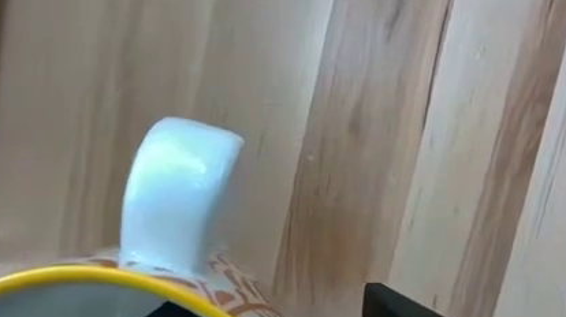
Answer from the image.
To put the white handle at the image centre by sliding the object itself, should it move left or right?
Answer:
right
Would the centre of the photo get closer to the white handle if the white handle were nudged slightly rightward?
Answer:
yes
